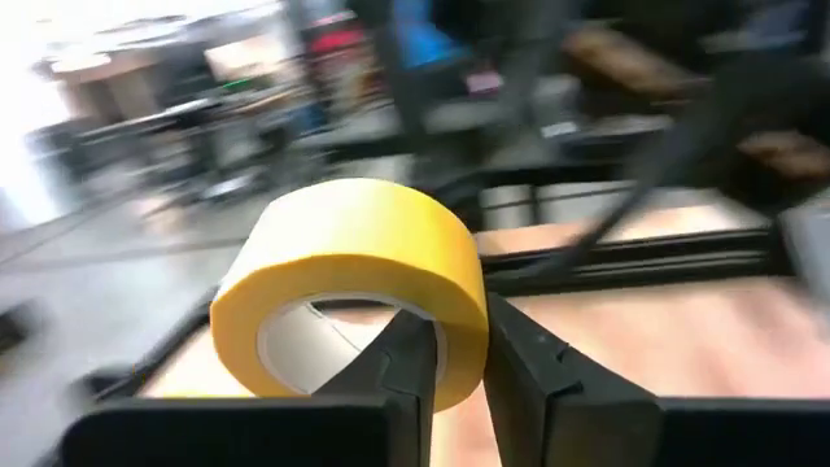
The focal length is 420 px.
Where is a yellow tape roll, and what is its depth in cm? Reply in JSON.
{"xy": [355, 239], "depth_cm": 8.3}
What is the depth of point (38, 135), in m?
3.764
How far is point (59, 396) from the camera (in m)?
2.020
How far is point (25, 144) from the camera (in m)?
3.766
